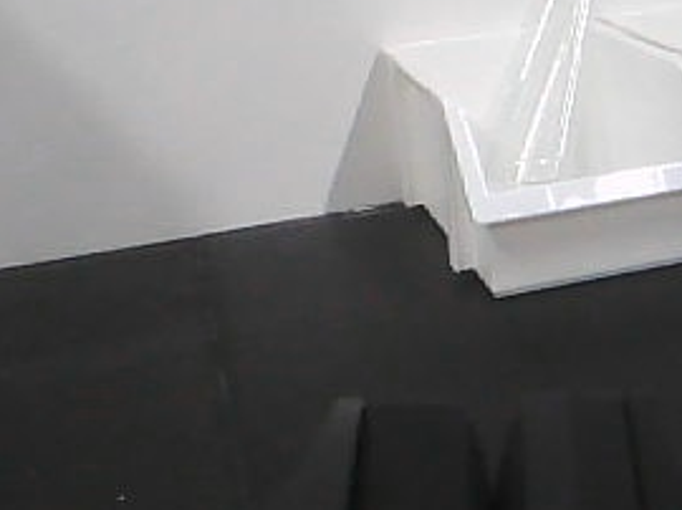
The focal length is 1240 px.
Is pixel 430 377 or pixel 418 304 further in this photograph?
pixel 418 304

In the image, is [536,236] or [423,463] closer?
[423,463]

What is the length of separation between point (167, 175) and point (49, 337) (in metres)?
0.168

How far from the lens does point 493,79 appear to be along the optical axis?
849mm

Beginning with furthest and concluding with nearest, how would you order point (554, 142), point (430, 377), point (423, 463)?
point (554, 142)
point (430, 377)
point (423, 463)

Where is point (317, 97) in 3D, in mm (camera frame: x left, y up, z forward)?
(16, 107, 850)

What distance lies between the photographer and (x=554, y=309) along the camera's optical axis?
66.2 cm

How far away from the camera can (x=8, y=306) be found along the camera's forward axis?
30.69 inches

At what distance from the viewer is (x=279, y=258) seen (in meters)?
0.798

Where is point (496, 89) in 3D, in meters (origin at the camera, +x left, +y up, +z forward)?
(-0.106, 0.114, 0.849)

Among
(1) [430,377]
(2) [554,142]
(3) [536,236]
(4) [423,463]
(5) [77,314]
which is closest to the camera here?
(4) [423,463]

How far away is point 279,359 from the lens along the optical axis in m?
0.654

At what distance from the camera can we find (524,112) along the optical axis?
83.7 centimetres

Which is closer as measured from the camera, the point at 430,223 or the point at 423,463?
the point at 423,463

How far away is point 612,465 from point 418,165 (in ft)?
2.375

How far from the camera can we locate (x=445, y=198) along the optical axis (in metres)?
0.735

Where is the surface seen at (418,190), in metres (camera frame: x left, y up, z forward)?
(-0.052, 0.043, 0.845)

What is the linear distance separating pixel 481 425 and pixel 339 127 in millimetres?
351

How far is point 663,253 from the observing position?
2.286 feet

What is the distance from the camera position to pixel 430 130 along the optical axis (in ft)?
2.426

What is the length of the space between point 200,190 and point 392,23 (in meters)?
0.172

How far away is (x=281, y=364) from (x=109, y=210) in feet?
0.831

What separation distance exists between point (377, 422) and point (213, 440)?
475 millimetres
